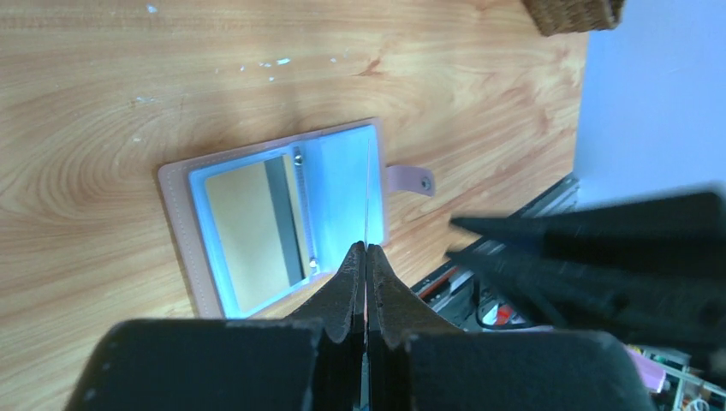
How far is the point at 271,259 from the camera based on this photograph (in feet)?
0.746

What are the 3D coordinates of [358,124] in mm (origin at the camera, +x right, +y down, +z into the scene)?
(-8, -60, 264)

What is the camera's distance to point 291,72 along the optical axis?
0.722ft

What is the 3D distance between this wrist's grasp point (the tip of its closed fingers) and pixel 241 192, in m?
0.092

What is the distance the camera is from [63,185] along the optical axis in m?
0.153

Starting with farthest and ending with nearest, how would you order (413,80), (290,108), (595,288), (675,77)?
(675,77)
(413,80)
(290,108)
(595,288)

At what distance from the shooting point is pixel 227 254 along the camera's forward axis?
206 millimetres

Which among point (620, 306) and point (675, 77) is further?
point (675, 77)

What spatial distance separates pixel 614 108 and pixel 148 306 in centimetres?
73.3

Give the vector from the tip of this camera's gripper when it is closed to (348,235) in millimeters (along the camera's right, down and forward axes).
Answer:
(-14, 2, 122)

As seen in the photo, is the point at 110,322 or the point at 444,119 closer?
the point at 110,322

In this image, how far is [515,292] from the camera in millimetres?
205

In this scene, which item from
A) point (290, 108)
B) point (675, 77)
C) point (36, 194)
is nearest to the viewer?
point (36, 194)

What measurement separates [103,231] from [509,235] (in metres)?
0.199

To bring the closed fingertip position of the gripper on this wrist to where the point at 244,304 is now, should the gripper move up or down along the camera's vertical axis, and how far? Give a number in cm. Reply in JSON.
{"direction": "down", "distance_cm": 3.9}

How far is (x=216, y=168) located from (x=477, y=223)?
142mm

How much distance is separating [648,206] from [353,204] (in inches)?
6.81

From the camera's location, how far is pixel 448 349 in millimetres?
33

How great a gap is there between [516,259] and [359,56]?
16.8cm

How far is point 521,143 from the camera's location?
0.483m

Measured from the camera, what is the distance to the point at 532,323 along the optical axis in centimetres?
21.8

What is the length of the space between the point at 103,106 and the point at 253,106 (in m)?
0.071

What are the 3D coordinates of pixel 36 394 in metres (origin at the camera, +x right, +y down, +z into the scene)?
(-0.147, 0.082, 0.162)

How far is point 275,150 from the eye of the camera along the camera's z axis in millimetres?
215

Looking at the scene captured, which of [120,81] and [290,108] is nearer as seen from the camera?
[120,81]

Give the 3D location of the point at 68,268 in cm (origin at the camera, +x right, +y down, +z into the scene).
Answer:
(-13.2, 2.6, 16.1)

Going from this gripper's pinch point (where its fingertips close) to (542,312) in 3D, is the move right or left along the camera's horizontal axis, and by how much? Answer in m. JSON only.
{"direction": "right", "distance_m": 0.098}
